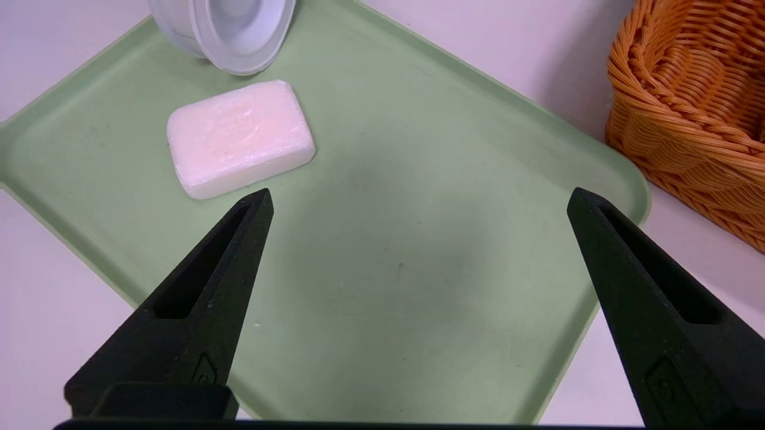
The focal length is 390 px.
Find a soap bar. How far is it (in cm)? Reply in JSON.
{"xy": [239, 138], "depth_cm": 24.2}
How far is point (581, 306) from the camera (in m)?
0.237
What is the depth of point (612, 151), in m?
0.267
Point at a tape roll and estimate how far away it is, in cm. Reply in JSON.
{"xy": [230, 30], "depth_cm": 26.4}
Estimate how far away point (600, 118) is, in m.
0.291
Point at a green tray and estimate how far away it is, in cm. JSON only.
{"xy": [418, 286], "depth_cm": 24.0}
